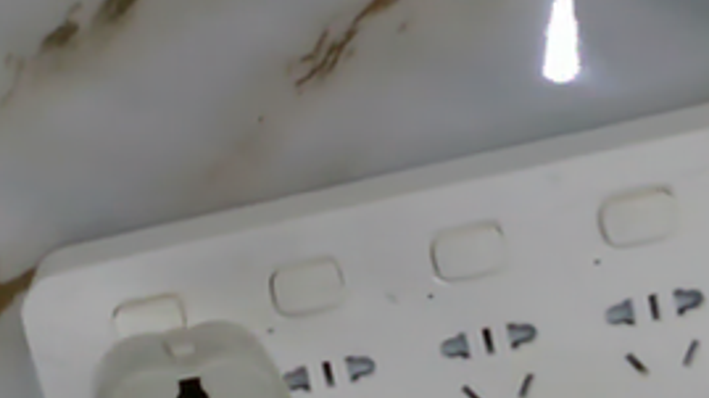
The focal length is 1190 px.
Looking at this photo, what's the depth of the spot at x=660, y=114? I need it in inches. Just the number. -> 13.2
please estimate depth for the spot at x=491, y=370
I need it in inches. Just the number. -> 12.7
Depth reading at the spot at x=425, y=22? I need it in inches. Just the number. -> 12.7
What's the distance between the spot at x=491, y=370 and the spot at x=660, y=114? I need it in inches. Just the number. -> 3.3
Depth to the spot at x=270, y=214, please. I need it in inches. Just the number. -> 12.5
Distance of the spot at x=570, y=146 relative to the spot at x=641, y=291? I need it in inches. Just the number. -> 1.6
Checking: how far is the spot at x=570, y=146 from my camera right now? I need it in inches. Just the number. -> 12.4
